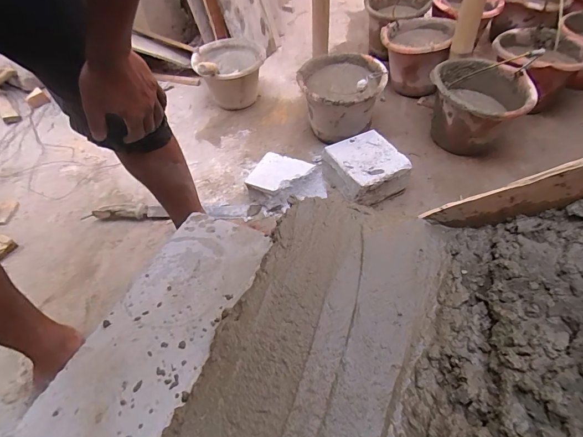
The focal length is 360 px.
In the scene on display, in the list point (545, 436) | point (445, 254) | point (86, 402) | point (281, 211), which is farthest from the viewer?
point (281, 211)

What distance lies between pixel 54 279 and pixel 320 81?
0.94 m

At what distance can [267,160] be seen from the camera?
3.502 feet

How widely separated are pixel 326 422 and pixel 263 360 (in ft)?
0.38

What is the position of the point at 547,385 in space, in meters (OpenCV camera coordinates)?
(0.261, 0.170, 0.358)

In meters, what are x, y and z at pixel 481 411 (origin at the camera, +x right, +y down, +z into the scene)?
(0.214, 0.217, 0.398)

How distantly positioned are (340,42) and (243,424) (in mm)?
1851

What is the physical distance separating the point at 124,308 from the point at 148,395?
6.34 inches

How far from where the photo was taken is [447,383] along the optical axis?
451mm

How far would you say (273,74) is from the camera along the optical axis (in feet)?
5.15

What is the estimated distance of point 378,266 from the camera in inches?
23.82

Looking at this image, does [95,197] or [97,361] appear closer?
[97,361]

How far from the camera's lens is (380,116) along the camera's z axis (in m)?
1.50

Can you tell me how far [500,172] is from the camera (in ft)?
3.61

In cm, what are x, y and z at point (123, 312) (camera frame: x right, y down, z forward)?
(-28.5, 16.0, 62.4)

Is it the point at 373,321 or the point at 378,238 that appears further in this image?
the point at 378,238

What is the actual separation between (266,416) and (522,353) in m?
0.32

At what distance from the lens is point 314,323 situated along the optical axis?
540 mm

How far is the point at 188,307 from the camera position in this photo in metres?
0.62

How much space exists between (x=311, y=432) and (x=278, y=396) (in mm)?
61

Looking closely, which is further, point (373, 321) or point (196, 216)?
point (196, 216)

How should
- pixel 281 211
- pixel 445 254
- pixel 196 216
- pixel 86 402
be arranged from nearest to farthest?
pixel 86 402 < pixel 445 254 < pixel 196 216 < pixel 281 211

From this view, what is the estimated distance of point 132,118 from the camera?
1.833 feet
